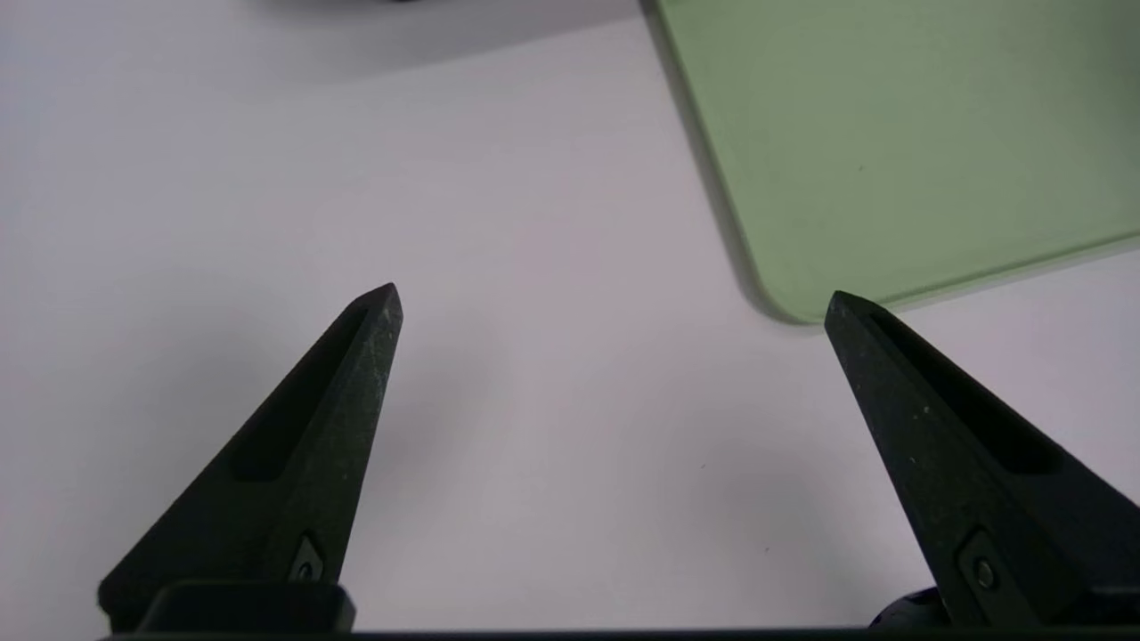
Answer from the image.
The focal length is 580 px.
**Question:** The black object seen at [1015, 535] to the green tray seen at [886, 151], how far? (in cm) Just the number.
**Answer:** 33.4

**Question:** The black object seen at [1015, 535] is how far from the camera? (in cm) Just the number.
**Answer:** 7.1

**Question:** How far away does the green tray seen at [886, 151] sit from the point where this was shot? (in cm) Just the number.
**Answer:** 34.6

